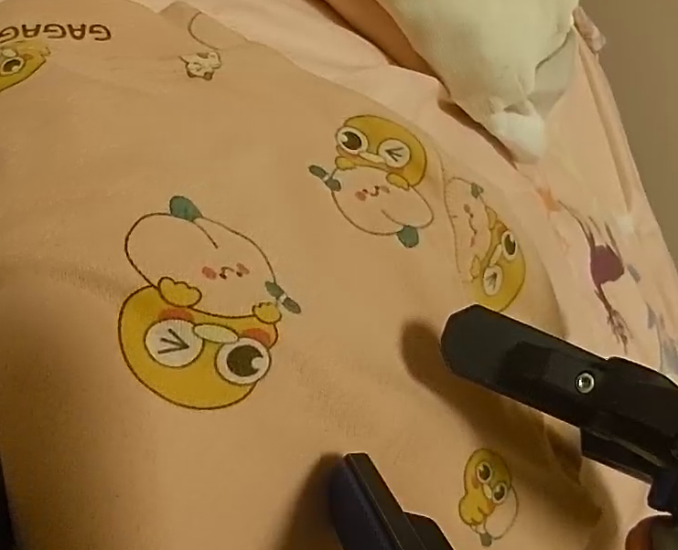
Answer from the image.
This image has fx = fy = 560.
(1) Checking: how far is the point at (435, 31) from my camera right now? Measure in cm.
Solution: 26.4
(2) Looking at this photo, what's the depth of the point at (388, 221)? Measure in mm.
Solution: 156
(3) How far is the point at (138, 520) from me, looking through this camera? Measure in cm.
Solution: 7.9
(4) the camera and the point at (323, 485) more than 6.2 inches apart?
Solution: no
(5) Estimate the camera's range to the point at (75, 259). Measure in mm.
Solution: 91
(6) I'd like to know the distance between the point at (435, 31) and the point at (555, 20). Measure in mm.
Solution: 85
